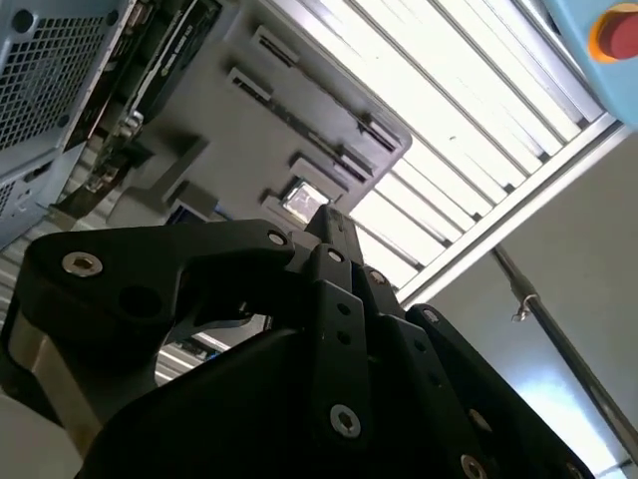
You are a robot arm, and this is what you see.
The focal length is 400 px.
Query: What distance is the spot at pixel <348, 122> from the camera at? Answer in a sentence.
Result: The camera is separated from the spot at pixel <348, 122> by 13.3 in.
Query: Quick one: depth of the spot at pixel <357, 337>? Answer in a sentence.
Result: The spot at pixel <357, 337> appears at a camera distance of 3.3 in.
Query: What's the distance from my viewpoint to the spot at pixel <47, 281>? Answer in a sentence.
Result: The scene depth at the spot at pixel <47, 281> is 2.5 in.
